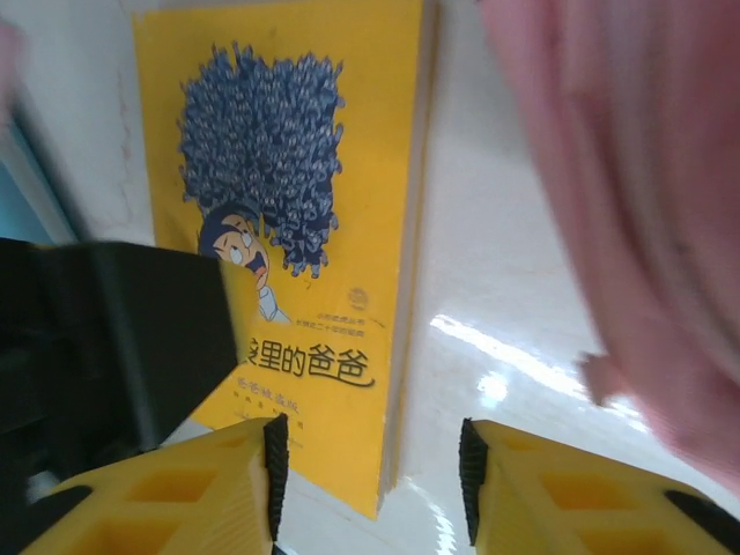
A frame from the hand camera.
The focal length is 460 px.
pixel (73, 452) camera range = 11.3 centimeters
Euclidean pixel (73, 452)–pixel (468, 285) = 13.3 centimeters
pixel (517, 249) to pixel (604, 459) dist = 9.6 centimeters
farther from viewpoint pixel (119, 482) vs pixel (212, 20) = Pixel (212, 20)
